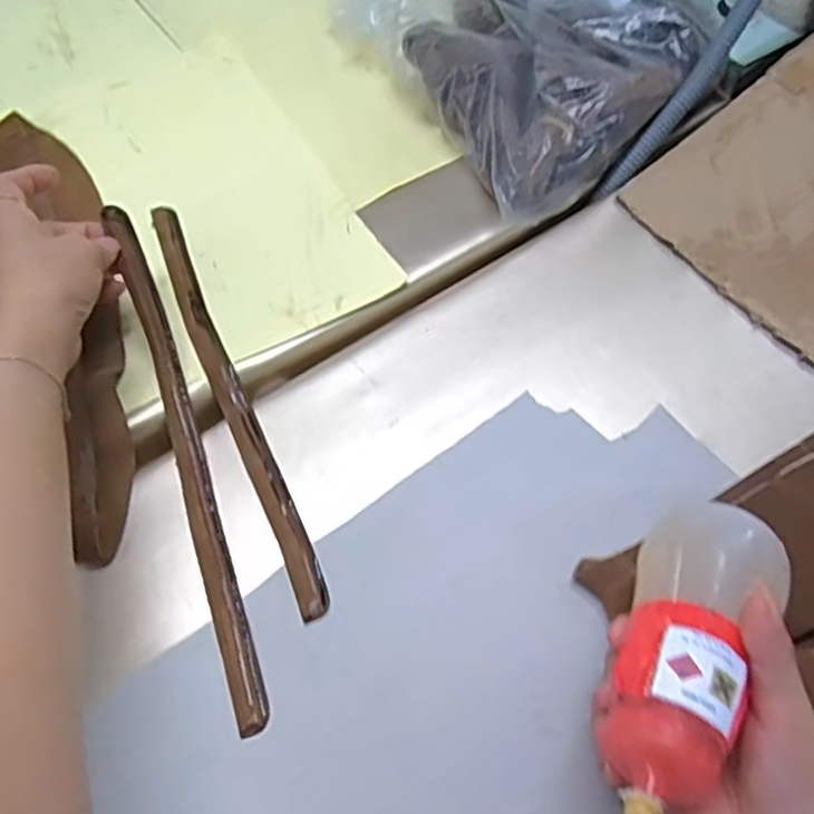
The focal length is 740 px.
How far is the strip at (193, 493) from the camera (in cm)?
43.3
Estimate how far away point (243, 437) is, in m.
0.476
